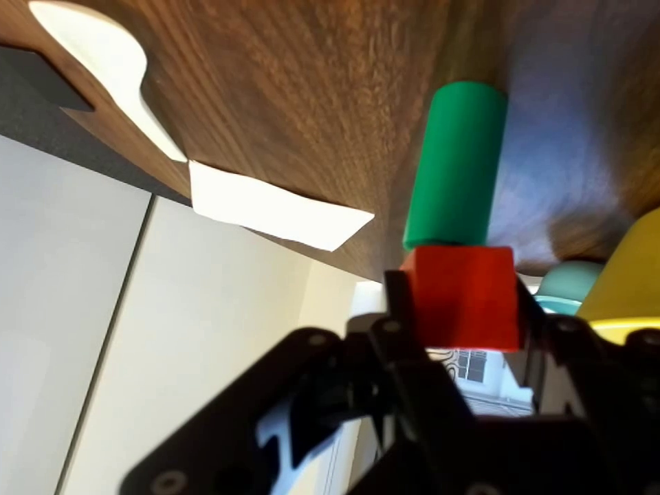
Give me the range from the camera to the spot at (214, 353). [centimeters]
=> I'd say 157.3 centimeters.
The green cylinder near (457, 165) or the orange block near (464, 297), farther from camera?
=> The green cylinder is more distant.
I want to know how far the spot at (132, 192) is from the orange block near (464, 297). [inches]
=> 58.4 inches
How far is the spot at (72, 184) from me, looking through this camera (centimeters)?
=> 139.7 centimeters, roughly.
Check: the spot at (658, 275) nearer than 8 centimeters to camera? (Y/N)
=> N.
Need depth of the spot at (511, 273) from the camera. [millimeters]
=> Looks like 143 millimeters.
